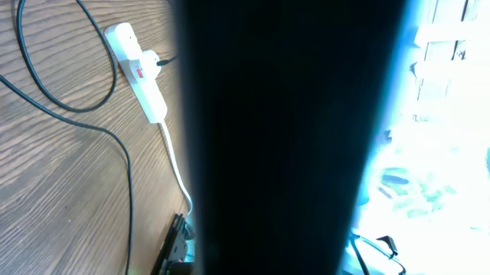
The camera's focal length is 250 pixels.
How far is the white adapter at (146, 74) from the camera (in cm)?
49.0
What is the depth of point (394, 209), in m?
1.021
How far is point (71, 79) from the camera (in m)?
0.354
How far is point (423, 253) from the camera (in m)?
1.096
